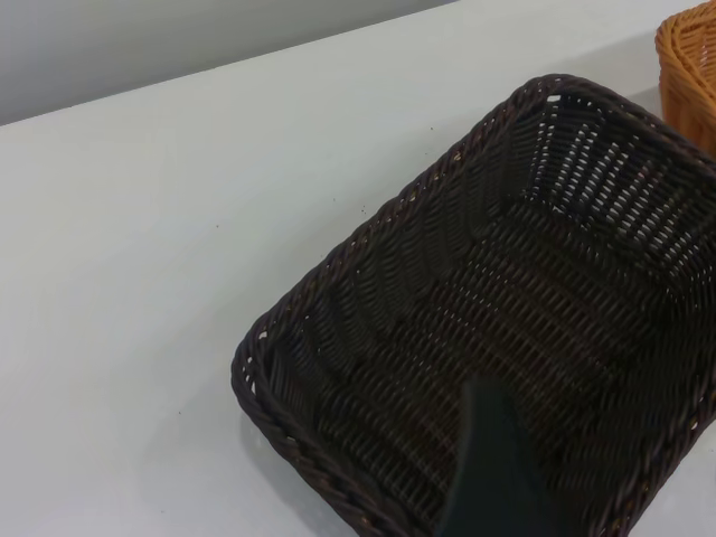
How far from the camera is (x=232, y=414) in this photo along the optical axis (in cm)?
44.4

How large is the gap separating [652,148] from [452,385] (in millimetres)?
198

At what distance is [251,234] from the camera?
0.515 metres

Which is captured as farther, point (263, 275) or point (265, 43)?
point (265, 43)

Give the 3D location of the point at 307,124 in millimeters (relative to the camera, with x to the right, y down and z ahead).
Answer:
(-49, -127, 572)

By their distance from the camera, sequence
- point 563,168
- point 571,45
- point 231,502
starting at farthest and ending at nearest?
1. point 571,45
2. point 563,168
3. point 231,502

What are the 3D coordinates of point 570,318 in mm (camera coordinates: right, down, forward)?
(137, 28, 463)

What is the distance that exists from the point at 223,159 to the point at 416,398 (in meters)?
0.255

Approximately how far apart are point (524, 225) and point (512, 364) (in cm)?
11.1

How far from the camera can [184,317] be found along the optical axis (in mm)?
479

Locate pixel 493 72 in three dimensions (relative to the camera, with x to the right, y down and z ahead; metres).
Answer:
(0.113, -0.181, 0.608)

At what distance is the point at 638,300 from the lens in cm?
47.3

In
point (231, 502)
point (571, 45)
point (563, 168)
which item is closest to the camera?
point (231, 502)

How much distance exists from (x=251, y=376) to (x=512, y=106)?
241 mm

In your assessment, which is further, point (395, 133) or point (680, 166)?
point (395, 133)

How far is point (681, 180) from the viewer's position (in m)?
0.437

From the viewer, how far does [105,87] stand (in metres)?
0.638

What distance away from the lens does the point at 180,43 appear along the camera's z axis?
0.634 m

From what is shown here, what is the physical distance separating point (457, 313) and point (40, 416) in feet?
0.910

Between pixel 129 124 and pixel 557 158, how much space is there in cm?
34.3

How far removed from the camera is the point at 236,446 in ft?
1.420

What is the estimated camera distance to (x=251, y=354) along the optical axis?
35.8 cm
